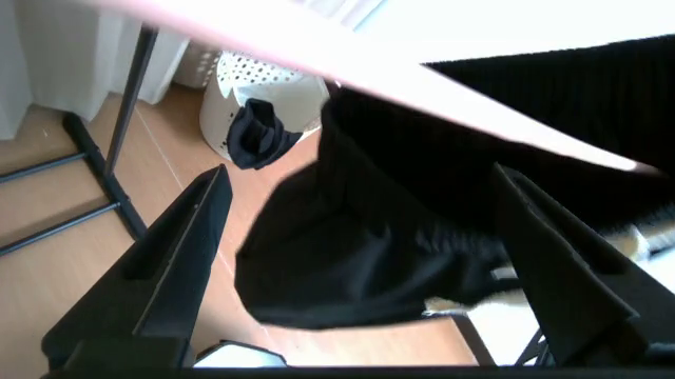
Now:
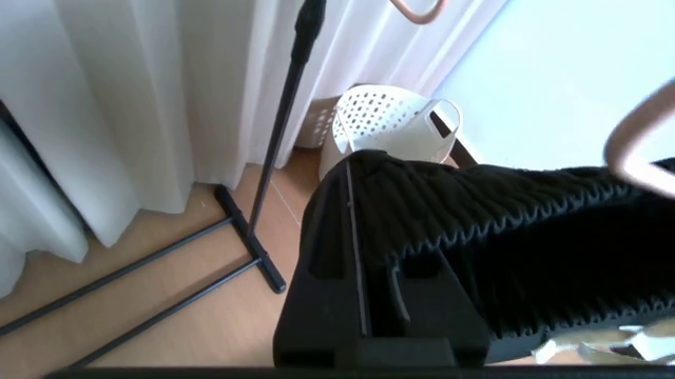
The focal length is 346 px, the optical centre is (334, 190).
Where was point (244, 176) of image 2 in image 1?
[105, 106]
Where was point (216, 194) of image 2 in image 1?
[65, 123]
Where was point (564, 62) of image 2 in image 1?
[446, 49]
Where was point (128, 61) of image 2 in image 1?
out of view
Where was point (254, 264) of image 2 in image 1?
[111, 209]
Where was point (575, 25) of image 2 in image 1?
[459, 16]
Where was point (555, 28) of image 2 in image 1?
[443, 15]
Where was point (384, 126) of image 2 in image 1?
[276, 77]
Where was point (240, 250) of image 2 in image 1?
[94, 191]
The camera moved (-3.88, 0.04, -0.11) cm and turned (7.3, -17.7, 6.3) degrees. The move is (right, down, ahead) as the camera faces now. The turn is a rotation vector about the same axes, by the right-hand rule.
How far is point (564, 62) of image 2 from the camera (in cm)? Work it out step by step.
Same point in image 1: (446, 49)
Lens distortion: small
With the camera's turn undone = (446, 49) rotated by (-7.3, 17.7, -6.3) degrees = (555, 62)
Parallax in x = 555 - 564 = -9 px, too small to triangulate
Estimated depth ≈ 113.9 cm
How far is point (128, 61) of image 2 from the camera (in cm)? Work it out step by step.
Same point in image 1: out of view, so can't triangulate
Estimated depth ≈ 54.5 cm
